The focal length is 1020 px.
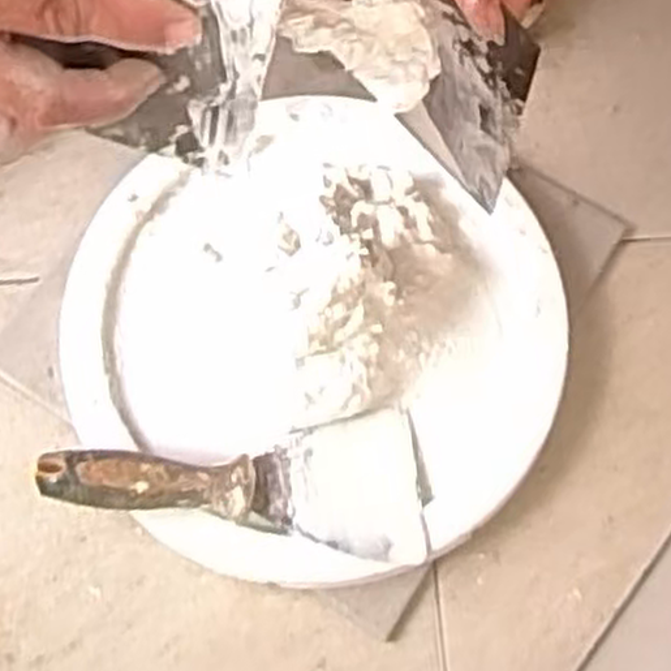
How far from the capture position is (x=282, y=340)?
602mm

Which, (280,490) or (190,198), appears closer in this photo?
(280,490)

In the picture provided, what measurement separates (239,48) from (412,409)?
1.008ft

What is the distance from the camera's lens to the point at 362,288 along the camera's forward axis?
58.0 cm

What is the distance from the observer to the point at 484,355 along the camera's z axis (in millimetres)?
628

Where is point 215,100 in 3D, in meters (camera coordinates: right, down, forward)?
(-0.047, -0.091, 0.392)

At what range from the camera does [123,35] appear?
0.331 m

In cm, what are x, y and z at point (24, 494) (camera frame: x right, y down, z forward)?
(-18.5, 9.3, 62.4)

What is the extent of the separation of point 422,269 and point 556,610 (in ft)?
0.690

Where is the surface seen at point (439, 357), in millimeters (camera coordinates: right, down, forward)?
(64, 13, 628)

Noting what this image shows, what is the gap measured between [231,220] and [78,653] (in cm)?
26.8

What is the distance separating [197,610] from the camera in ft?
1.991

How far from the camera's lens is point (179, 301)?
0.639 meters

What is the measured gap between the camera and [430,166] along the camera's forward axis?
66.2cm

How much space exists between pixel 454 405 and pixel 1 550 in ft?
0.912

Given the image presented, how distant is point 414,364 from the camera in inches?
24.46

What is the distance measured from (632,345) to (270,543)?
257 millimetres

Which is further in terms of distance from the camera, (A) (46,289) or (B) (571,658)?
(A) (46,289)

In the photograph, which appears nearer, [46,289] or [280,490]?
[280,490]

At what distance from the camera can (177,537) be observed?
1.974 feet

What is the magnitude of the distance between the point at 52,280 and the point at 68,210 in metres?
0.052
